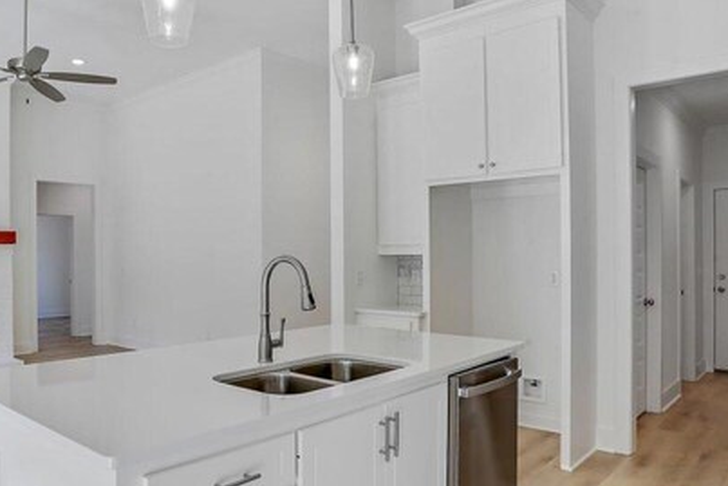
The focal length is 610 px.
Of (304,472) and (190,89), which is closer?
(304,472)

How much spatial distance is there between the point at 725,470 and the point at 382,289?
93.3 inches

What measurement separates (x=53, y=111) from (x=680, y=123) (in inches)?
278

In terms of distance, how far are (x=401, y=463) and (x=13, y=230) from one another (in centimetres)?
642

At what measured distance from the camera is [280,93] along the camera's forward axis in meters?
6.28

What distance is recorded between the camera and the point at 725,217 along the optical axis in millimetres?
7156

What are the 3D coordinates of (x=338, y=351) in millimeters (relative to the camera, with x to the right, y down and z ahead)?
(-109, 437, 2473)

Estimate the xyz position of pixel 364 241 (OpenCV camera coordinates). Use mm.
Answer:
(-15, -12, 4645)

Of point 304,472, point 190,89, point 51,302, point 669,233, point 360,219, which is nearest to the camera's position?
point 304,472

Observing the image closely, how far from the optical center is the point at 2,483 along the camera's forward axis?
162 centimetres

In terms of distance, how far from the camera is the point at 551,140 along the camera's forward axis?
12.4ft

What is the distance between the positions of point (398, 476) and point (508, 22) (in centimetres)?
294

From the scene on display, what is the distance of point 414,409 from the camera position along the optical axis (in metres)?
2.14

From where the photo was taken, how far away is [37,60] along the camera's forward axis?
4259 millimetres

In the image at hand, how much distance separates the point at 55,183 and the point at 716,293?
328 inches

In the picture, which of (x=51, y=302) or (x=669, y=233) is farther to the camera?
(x=51, y=302)

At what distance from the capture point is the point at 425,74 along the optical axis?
4.29m

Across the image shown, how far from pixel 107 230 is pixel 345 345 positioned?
21.0ft

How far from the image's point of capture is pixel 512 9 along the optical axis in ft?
12.9

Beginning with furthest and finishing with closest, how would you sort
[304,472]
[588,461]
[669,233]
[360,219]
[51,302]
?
[51,302], [669,233], [360,219], [588,461], [304,472]

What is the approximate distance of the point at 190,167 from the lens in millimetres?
6846

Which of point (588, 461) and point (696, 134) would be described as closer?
point (588, 461)

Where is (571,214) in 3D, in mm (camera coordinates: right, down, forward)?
(1193, -167, 3803)
